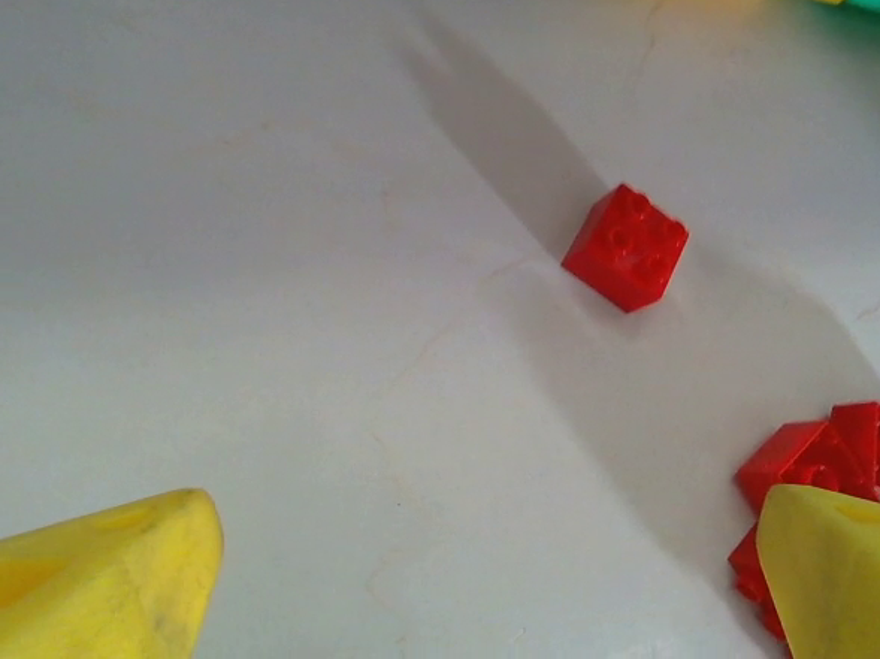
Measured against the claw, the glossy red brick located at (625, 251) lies right.
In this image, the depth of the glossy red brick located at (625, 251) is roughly 19.3 cm.
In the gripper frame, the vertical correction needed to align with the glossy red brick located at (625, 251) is 0.2 cm up.
